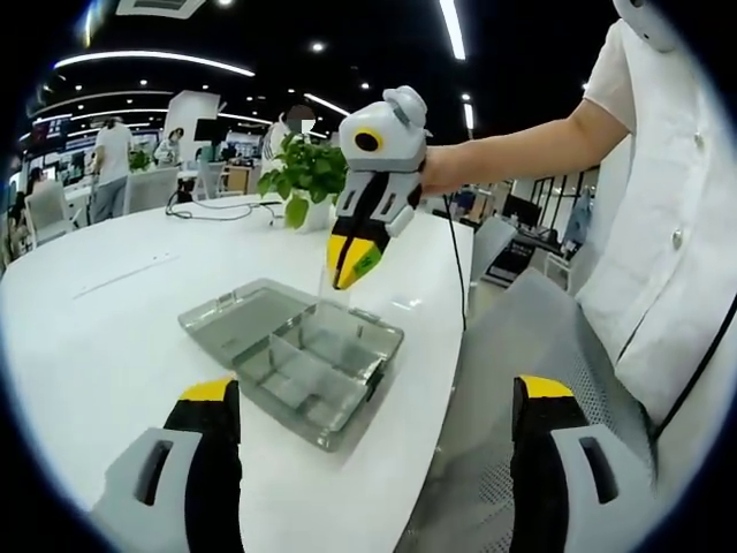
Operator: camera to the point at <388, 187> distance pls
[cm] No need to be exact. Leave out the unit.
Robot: 23
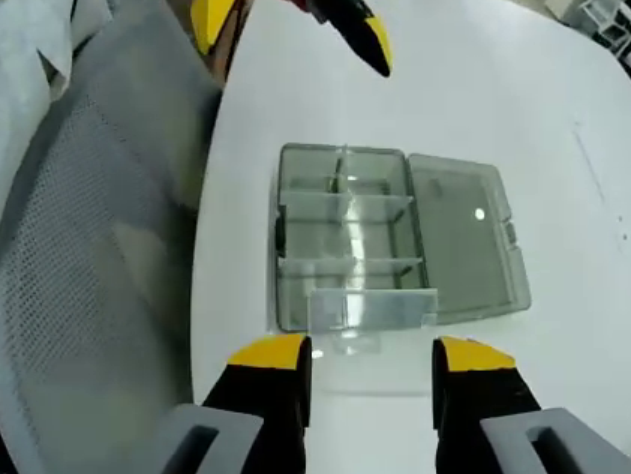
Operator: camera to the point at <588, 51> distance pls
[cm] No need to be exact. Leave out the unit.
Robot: 56
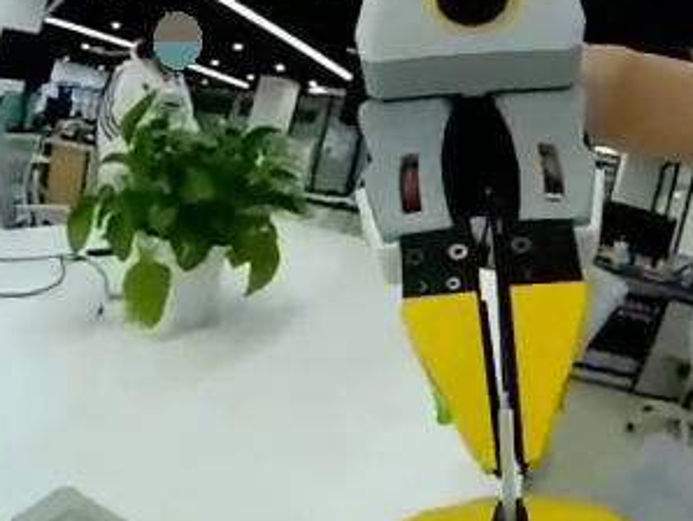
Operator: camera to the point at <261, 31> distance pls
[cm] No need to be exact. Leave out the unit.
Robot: 507
